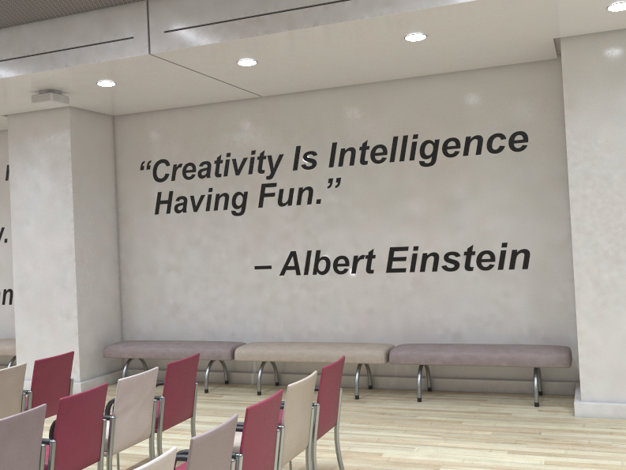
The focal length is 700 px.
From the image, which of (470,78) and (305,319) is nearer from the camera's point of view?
(470,78)

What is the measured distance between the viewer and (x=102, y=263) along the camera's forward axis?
9086mm

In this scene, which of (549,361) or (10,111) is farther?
(10,111)

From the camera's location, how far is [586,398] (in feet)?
21.2

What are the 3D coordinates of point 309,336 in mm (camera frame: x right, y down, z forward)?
(-37, 1215, 8396)

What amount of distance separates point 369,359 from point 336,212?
1779mm

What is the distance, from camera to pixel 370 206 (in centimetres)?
808

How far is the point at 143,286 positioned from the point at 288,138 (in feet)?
9.18

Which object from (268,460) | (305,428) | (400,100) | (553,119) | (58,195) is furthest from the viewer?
(58,195)

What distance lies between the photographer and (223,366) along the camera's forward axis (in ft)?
28.4

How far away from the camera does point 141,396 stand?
492 cm

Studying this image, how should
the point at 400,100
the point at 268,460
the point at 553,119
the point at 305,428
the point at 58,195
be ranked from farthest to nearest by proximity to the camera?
the point at 58,195, the point at 400,100, the point at 553,119, the point at 305,428, the point at 268,460

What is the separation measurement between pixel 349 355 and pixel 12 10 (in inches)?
188

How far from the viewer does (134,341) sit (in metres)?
8.92

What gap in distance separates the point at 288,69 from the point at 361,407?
3.55m

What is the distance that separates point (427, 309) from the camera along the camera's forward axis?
25.8 ft

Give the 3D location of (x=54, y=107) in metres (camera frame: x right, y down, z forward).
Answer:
(-3.17, -1.56, 8.61)

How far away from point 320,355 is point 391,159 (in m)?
2.35

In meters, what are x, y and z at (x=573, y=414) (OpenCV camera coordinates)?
(2.43, 1.67, 6.54)

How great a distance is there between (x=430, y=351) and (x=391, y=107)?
2.77 m

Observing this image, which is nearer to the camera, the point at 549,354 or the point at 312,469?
the point at 312,469

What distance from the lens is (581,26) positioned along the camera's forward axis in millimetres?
6086

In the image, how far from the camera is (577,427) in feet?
20.0
